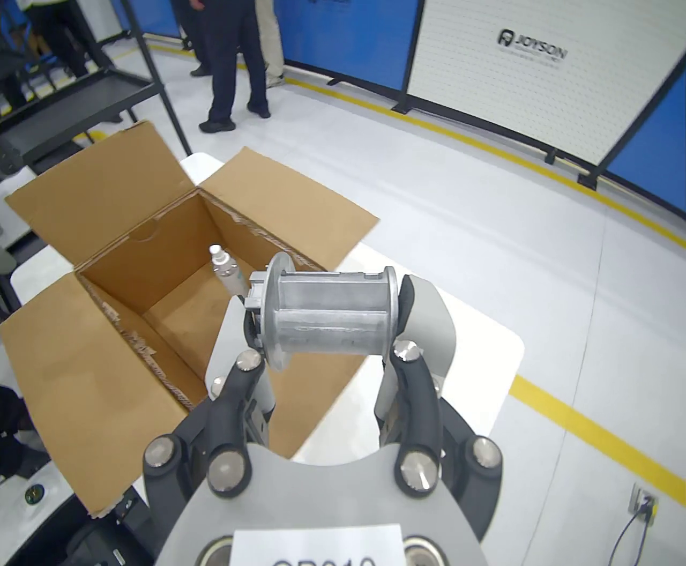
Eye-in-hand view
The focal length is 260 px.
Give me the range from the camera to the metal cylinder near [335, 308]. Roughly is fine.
Its depth is about 11 centimetres.

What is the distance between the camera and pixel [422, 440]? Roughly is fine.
Close to 6 centimetres.

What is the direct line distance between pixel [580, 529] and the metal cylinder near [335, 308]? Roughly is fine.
My estimate is 129 centimetres.

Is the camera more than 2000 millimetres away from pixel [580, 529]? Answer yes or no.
No.

